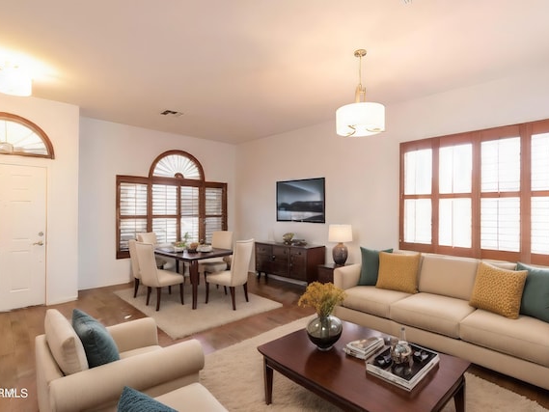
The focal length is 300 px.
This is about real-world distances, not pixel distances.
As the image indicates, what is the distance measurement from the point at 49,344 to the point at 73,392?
50 centimetres

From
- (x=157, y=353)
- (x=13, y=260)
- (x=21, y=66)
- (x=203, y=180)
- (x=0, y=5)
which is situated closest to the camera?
(x=157, y=353)

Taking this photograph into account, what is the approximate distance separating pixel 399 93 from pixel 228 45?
2.40 m

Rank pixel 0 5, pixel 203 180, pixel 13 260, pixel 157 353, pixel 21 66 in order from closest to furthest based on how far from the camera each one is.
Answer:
pixel 157 353, pixel 0 5, pixel 21 66, pixel 13 260, pixel 203 180

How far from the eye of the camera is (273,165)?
6.35m

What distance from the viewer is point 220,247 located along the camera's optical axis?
5.73m

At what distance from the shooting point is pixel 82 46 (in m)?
2.86

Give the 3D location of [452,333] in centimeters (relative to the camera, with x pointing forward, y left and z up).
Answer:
(272, -157, -112)

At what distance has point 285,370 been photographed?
2.04 metres

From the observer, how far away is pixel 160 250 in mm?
4835

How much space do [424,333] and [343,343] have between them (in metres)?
1.07

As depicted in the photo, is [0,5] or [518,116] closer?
[0,5]

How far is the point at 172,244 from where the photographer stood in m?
5.44

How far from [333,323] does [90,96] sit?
4236mm

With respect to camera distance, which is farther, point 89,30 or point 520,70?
point 520,70

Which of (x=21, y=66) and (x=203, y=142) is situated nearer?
(x=21, y=66)

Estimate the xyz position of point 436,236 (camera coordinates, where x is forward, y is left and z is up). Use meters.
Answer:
(4.05, -2.13, -0.41)

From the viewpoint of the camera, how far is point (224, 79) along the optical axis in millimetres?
3599

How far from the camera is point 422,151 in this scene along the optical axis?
421cm

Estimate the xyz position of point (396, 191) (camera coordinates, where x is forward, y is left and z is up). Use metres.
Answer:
(4.46, -1.77, 0.21)

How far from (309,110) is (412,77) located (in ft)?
5.20

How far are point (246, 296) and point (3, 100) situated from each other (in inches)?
169

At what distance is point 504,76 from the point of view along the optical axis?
3519mm
